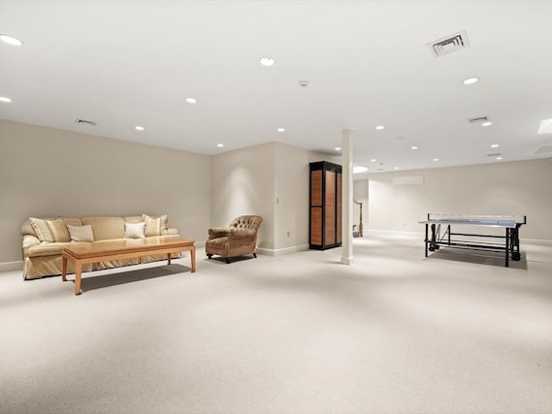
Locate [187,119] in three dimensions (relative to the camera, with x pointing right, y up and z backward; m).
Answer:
(-1.55, 1.54, -4.98)

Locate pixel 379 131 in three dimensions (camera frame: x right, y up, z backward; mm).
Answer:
(2098, 1523, -5519)

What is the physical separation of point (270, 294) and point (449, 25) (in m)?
3.36

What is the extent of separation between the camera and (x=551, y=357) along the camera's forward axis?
2.03 metres

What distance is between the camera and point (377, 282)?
162 inches

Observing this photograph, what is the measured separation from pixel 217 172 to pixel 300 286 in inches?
198

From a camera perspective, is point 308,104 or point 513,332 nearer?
point 513,332

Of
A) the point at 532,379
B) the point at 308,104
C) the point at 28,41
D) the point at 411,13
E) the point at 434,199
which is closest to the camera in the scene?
the point at 532,379

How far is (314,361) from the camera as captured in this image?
6.69ft

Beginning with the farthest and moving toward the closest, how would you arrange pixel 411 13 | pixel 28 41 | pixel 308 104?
pixel 308 104, pixel 28 41, pixel 411 13

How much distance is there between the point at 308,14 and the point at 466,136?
524cm

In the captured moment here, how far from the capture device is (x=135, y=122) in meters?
5.20

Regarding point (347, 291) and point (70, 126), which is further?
point (70, 126)

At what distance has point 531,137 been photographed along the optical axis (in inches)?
227

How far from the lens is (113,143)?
21.0 feet

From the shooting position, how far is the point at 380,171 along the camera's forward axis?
36.8 feet

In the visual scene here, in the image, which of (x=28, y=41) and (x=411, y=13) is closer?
(x=411, y=13)

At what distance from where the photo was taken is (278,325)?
8.79 ft

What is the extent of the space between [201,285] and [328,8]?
3614 mm

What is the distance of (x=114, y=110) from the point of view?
4541mm

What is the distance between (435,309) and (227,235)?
401 cm

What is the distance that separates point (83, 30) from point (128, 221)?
452 cm

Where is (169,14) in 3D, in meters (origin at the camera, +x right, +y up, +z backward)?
(-0.84, 1.54, -2.25)
